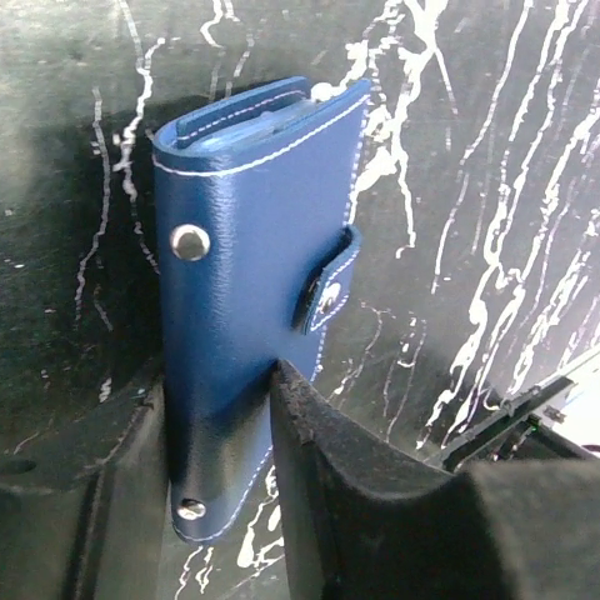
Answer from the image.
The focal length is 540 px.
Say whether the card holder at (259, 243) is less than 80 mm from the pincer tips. yes
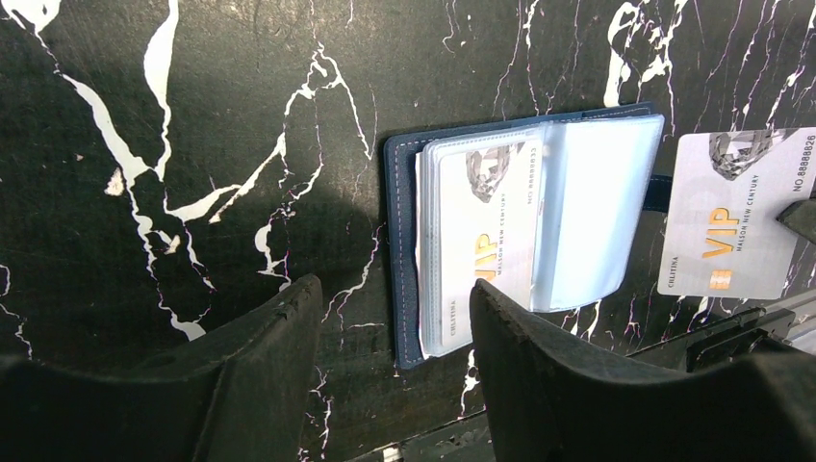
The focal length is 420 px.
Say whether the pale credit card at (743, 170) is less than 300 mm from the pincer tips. yes
